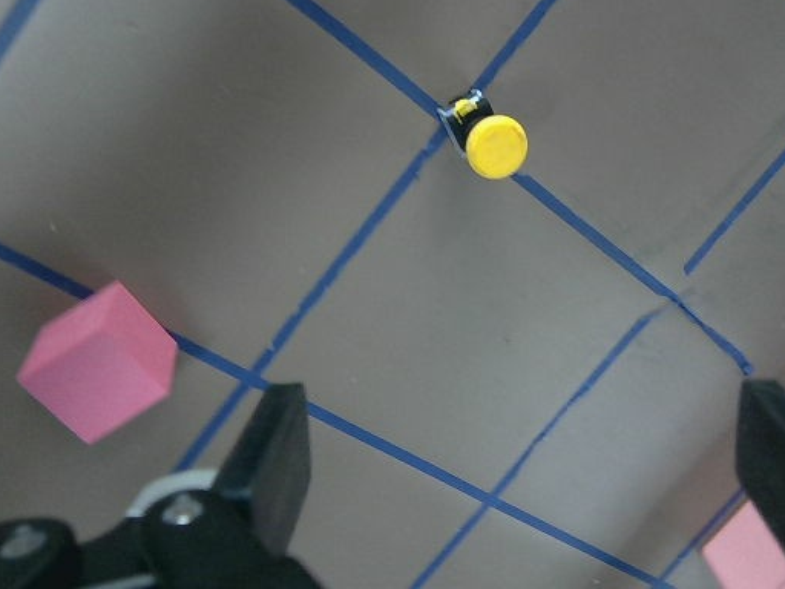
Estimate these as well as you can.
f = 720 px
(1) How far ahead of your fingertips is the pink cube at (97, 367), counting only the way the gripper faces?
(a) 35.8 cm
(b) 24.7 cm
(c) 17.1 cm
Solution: b
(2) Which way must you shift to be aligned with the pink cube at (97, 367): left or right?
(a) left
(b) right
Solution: a
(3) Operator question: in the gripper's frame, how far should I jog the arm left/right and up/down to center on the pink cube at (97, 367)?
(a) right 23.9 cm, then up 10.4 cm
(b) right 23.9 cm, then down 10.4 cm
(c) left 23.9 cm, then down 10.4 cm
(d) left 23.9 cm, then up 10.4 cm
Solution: c
